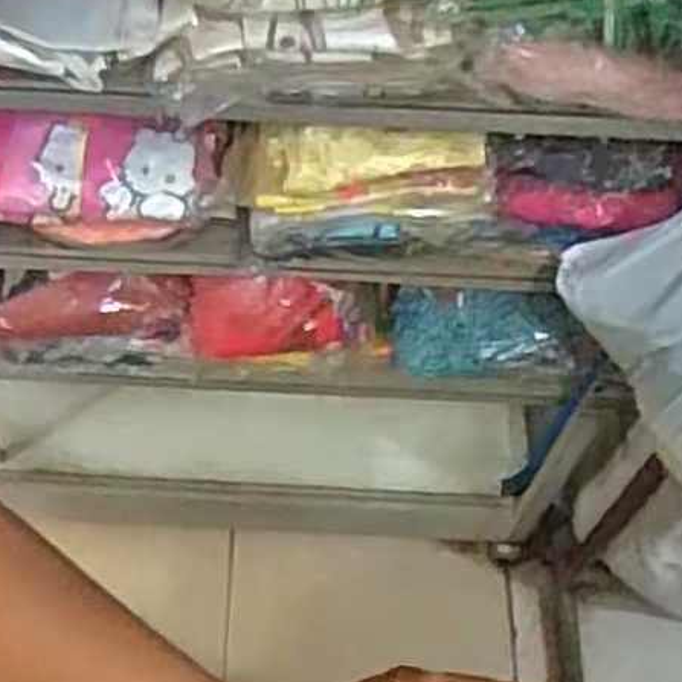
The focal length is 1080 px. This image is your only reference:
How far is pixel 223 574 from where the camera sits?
4.714 ft

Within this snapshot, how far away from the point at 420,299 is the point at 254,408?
0.297 meters

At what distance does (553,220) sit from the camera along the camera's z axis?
1058mm

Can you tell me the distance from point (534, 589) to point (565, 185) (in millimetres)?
699

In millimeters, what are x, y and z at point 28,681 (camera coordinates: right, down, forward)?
(-138, 150, 457)

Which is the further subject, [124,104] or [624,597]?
[624,597]

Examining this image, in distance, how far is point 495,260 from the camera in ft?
3.461

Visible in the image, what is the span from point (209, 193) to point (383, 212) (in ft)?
0.523

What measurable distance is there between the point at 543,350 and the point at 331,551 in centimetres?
46.3

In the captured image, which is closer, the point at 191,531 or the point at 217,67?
the point at 217,67

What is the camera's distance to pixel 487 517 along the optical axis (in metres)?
1.450

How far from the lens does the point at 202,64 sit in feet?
2.727

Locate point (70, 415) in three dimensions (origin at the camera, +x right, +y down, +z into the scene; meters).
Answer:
(-0.348, 0.096, 1.367)

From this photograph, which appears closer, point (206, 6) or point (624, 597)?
point (206, 6)

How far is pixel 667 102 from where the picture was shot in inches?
34.33

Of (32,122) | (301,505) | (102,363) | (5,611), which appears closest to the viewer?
(5,611)

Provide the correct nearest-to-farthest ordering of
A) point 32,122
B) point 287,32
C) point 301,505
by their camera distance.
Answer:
point 287,32 → point 32,122 → point 301,505

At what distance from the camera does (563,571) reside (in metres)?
1.524

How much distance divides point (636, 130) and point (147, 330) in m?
0.528

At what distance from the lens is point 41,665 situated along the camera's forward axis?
0.456 meters

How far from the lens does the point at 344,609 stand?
148.8 centimetres

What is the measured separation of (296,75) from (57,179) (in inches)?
11.00

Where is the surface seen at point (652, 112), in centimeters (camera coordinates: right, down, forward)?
(23.7, -17.5, 88.1)
